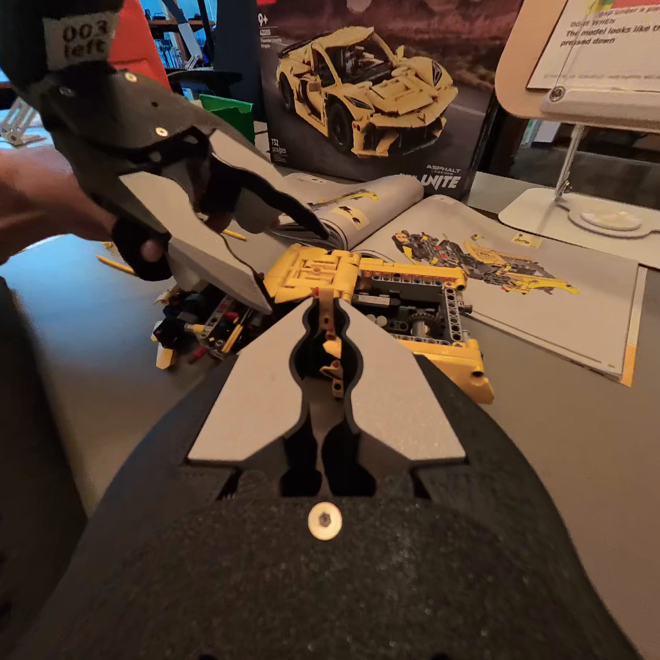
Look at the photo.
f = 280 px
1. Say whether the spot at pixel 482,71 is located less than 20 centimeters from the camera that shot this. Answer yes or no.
no
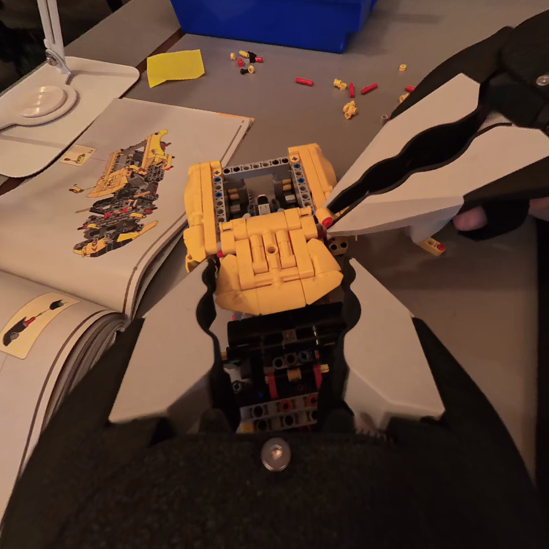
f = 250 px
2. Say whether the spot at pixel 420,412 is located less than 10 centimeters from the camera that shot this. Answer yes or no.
yes
